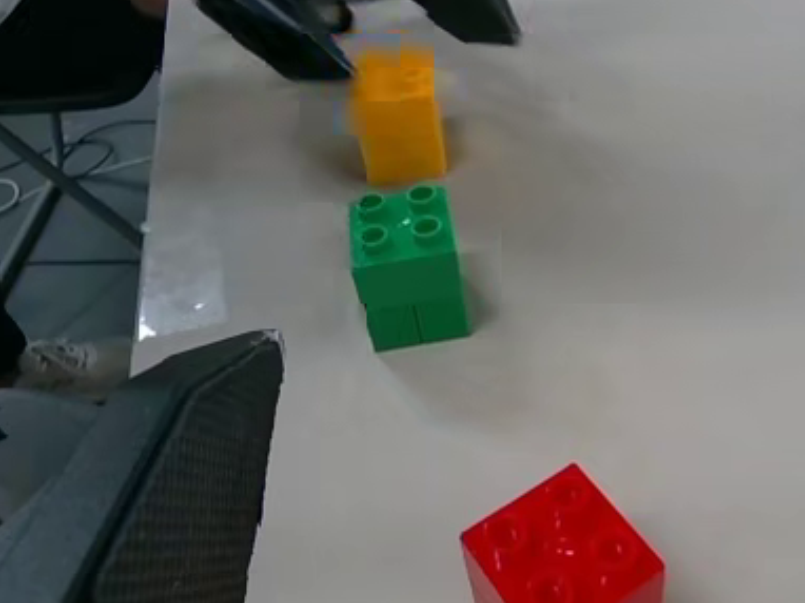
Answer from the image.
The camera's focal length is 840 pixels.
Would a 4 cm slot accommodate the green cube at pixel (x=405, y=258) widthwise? Yes
